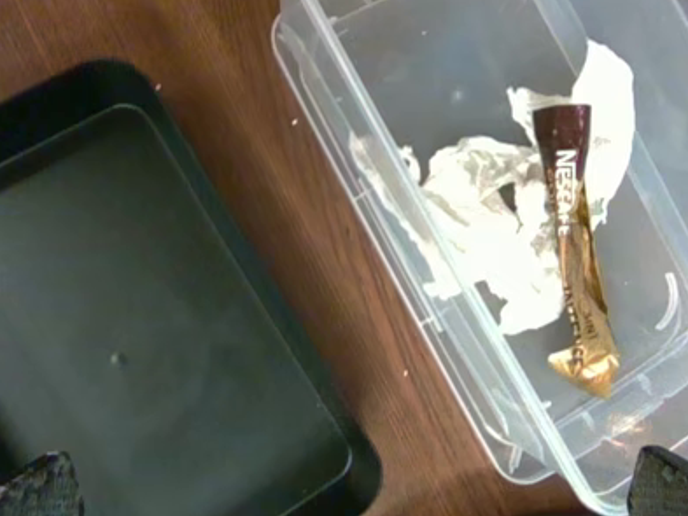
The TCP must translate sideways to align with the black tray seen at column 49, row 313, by 17.0cm left.
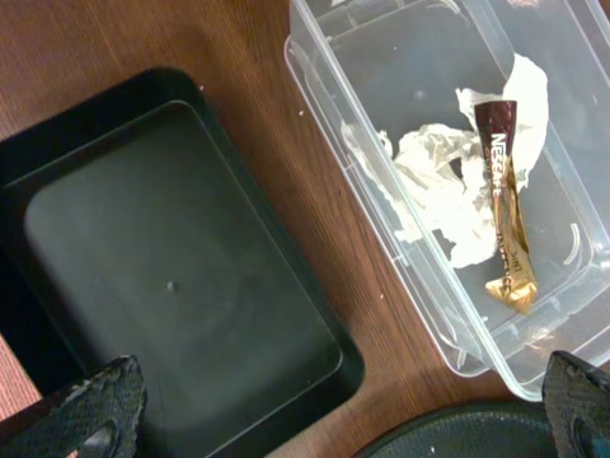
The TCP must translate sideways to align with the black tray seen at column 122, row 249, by 17.0cm left.
